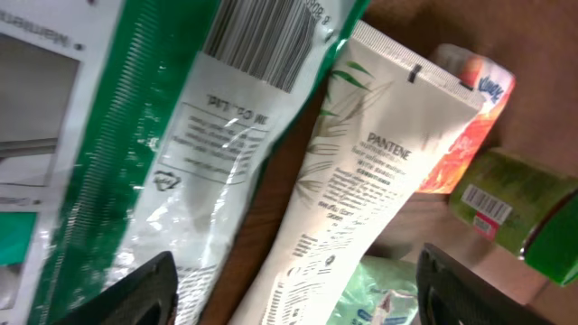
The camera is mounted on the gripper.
Pixel (x=194, y=76) has a depth from the camera of 87 mm.
The camera is separated from pixel (x=121, y=221) by 101 mm.
The z-distance from the camera to pixel (x=528, y=75) is 215 mm.
As for pixel (x=442, y=123) and pixel (x=206, y=99), the farther away is pixel (x=442, y=123).
Seen from the camera, pixel (x=210, y=231) lies at a depth of 120 mm.
The depth of pixel (x=510, y=206) is 201 mm.
